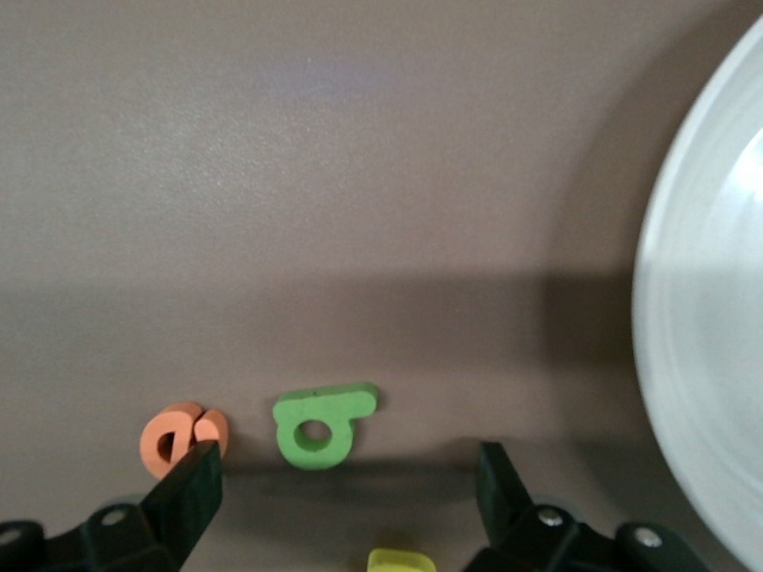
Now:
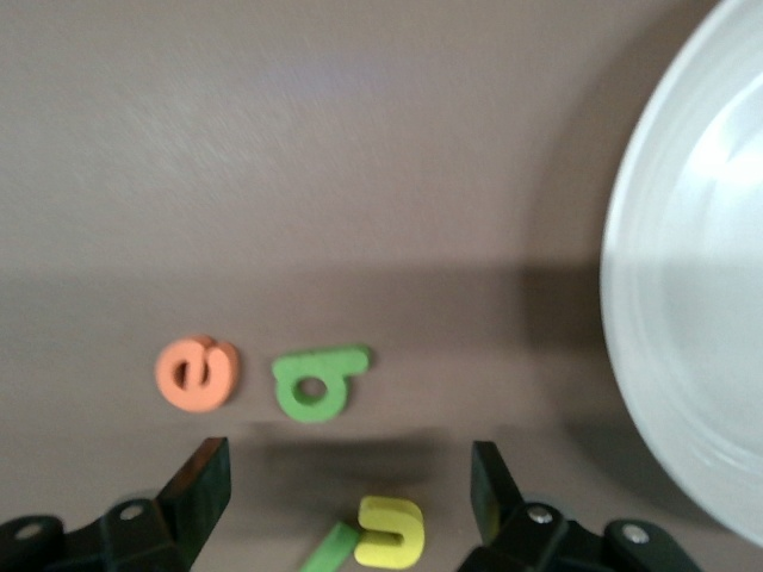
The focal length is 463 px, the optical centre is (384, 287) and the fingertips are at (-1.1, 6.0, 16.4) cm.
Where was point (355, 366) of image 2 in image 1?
[362, 408]
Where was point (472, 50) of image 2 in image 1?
[486, 68]
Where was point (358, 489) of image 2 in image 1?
[365, 541]
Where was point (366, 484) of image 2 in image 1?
[374, 535]
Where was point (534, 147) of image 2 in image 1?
[555, 166]
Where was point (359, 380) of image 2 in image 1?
[367, 424]
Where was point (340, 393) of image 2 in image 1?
[346, 438]
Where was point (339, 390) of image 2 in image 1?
[344, 435]
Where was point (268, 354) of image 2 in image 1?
[268, 396]
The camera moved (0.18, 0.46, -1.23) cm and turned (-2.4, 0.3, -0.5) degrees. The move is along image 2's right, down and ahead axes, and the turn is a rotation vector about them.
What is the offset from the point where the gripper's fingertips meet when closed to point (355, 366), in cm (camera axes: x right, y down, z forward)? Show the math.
Same point in image 1: (362, 408)
Lens distortion: small
With the camera's turn undone = (362, 408) rotated by (2.4, -0.3, 0.5) degrees = (359, 387)
Shift in y = 387 - 366 = 21 px
Pixels from centre = 387 - 287 = 100 px
Depth = (focal length × move down - pixels from centre × move ahead) / shift = (463 × 0.46 - 100 × (-1.23)) / 21 = (212.98 - (-123)) / 21 = 335.98 / 21 = 16.0 cm
Right of the camera = (x - centre x) × depth / focal length = (355 - 384) × 16.0 / 463 = -1.0 cm
Down from the camera = (y - centre y) × depth / focal length = (366 - 287) × 16.0 / 463 = 2.7 cm
From the fingertips = (right, down, depth) - fingertips = (-1.0, 2.7, 16.0) - (-1.1, 6.0, 16.4) = (0.1, -3.3, -0.4) cm
Would closing now pinch that exact spot? no
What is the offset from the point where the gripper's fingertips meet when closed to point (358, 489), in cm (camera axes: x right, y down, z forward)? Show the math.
Same point in image 1: (365, 541)
Lens distortion: small, but the parallax is too slight for a reliable depth
Depth ≈ 16.9 cm
Right of the camera = (x - centre x) × depth / focal length = (358 - 384) × 16.9 / 463 = -0.9 cm
Down from the camera = (y - centre y) × depth / focal length = (489 - 287) × 16.9 / 463 = 7.4 cm
From the fingertips = (right, down, depth) - fingertips = (-0.9, 7.4, 16.9) - (-1.1, 6.0, 16.4) = (0.2, 1.4, 0.5) cm
Would closing now pinch that exact spot? maybe
